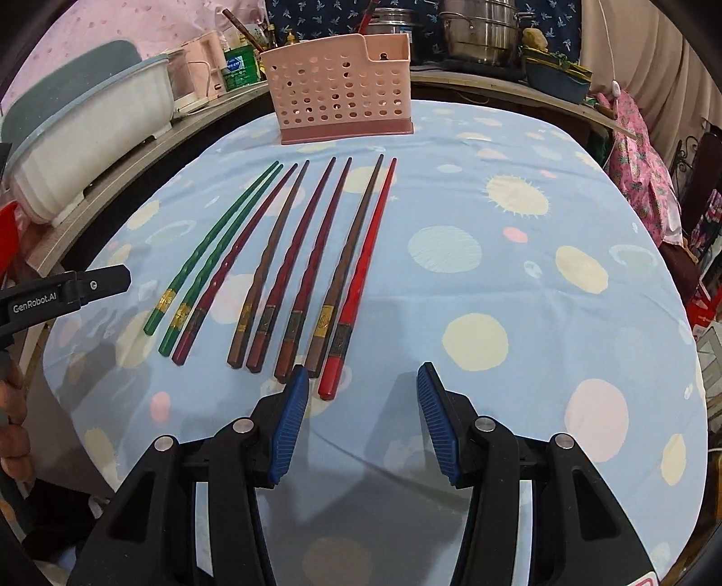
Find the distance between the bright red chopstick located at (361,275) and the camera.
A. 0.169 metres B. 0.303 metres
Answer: A.
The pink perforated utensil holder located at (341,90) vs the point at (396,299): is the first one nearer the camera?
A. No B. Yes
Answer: A.
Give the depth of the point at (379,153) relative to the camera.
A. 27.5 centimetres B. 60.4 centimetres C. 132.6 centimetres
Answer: A.
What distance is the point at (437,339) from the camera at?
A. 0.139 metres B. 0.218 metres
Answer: A.
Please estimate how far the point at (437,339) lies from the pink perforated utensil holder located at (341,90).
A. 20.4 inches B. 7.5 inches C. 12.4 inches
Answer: C.
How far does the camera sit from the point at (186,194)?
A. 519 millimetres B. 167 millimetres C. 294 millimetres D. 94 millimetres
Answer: C.
